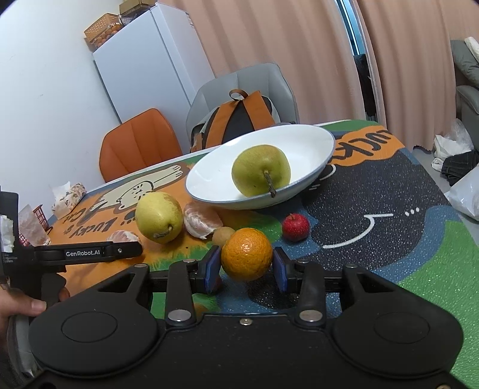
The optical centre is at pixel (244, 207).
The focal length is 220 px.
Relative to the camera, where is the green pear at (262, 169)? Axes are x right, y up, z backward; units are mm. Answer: (14, 25, -201)
